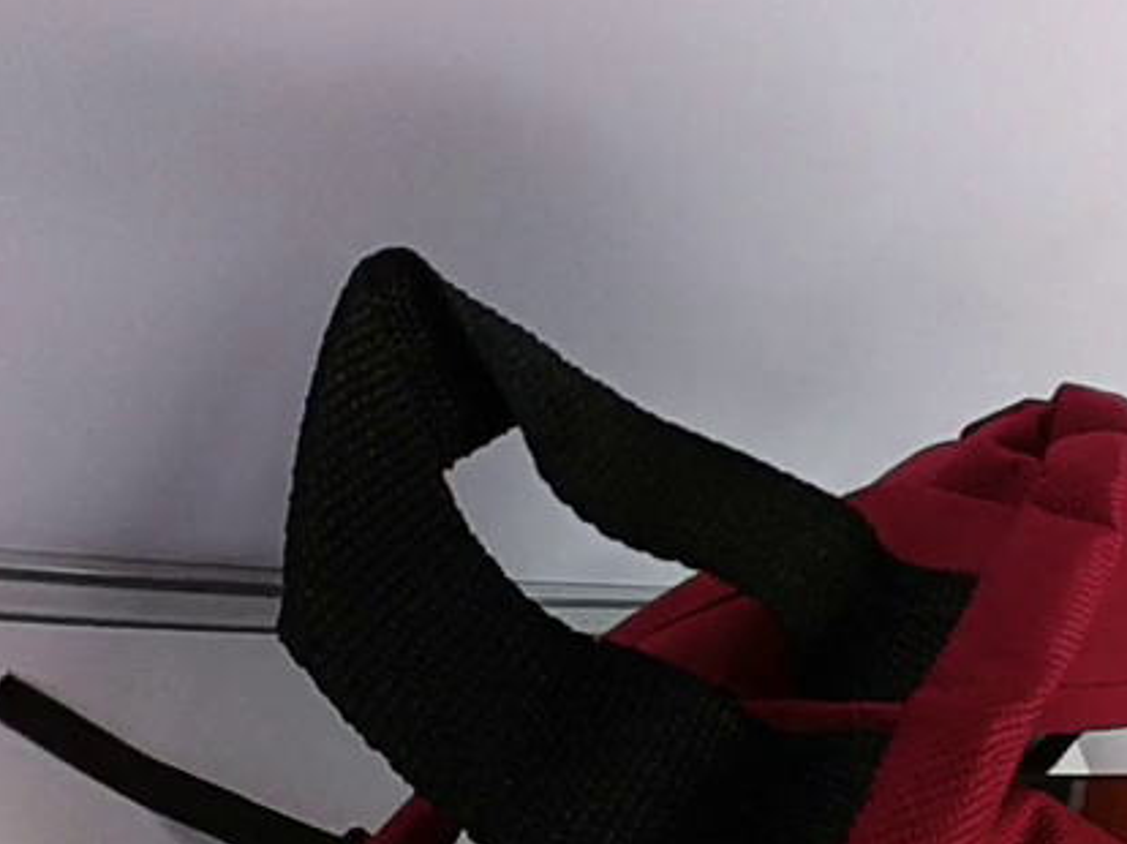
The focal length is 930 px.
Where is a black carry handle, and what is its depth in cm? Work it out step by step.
Position in the image: (619, 780)
Edges: (294, 465), (865, 794)
Size in the image = √((865 - 294)² + (794 - 465)²) = 659 px
Actual size ≈ 6.5 cm
Depth = focal length × actual size / size in the image = 930 × 6.5 / 659 = 9.2 cm
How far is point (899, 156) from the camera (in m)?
0.412
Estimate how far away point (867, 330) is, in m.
0.521
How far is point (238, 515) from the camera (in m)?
0.485
